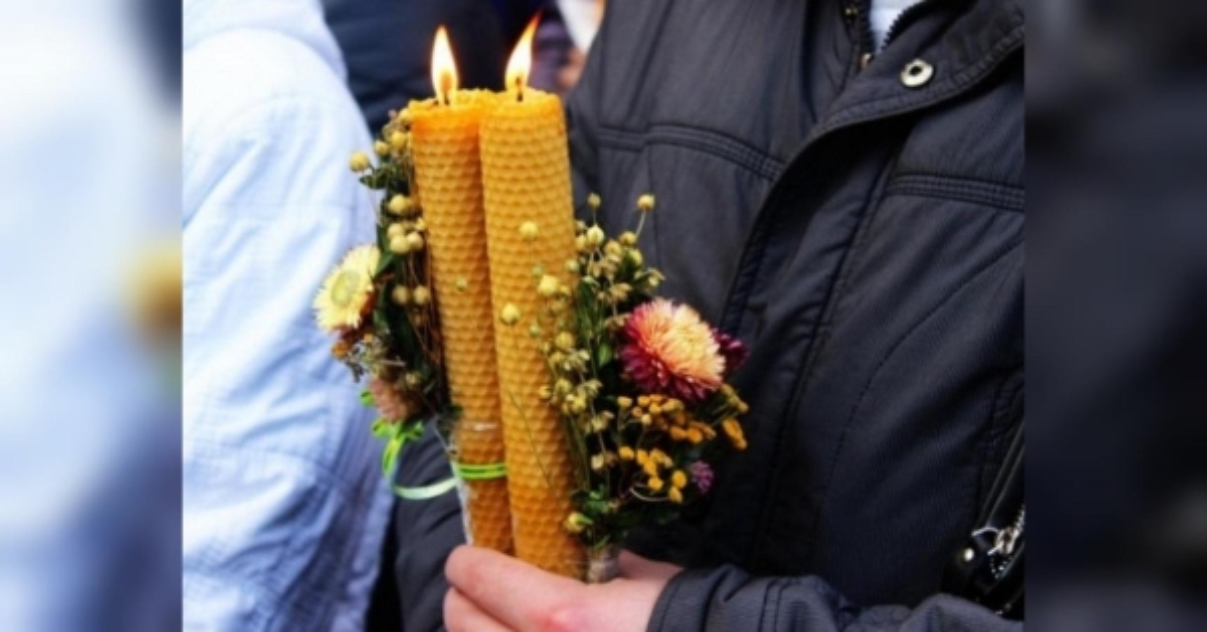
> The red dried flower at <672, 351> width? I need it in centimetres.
5.0
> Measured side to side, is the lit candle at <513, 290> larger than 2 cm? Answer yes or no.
Yes
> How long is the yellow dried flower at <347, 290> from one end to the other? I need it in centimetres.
4.5
